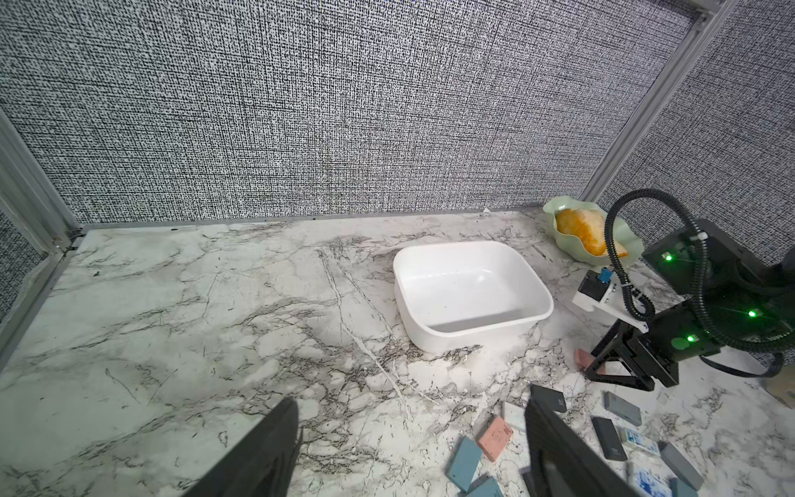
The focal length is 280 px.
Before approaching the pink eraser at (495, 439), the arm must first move 104 millimeters to the right and 244 millimeters down.
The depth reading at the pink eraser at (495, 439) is 328 millimeters.
